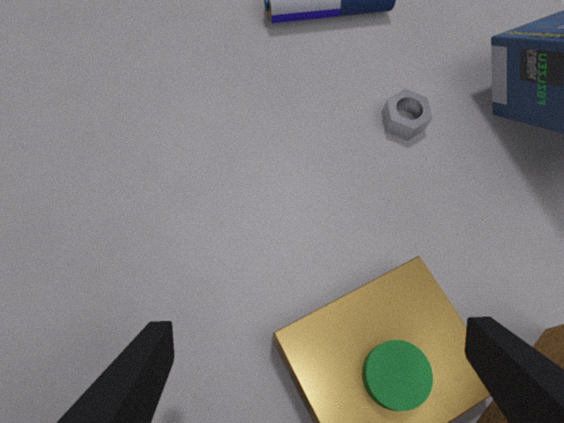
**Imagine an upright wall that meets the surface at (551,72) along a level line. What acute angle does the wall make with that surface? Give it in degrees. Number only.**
0

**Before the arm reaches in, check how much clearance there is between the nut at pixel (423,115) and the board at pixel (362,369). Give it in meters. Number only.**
0.062

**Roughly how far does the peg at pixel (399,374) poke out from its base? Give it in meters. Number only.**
0.007

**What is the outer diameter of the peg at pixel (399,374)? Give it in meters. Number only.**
0.022

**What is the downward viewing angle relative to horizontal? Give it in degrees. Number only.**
66

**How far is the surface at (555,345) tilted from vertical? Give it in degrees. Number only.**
0

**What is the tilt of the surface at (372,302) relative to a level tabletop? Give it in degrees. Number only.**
0

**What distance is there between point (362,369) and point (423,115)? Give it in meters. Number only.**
0.116

